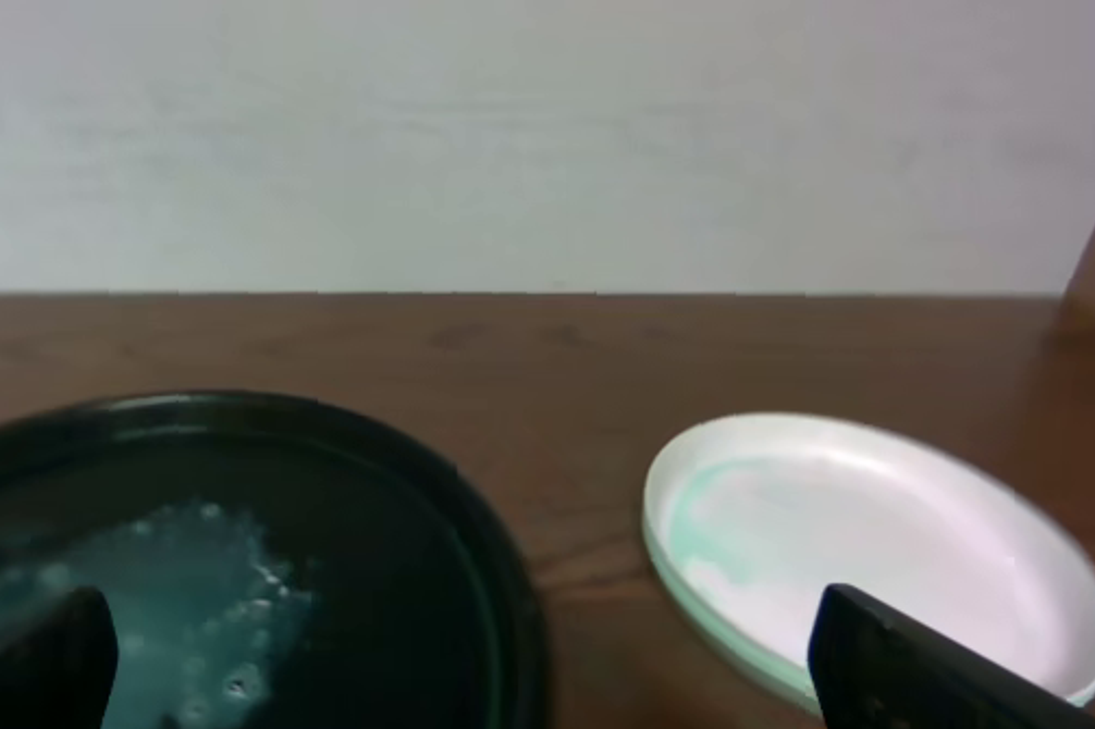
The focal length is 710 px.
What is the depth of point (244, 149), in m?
0.553
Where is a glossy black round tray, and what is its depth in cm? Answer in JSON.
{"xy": [294, 553], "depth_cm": 34.0}
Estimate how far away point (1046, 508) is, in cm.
37.2
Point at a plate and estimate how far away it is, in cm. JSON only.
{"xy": [797, 501], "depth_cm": 36.3}
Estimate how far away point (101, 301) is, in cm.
59.6
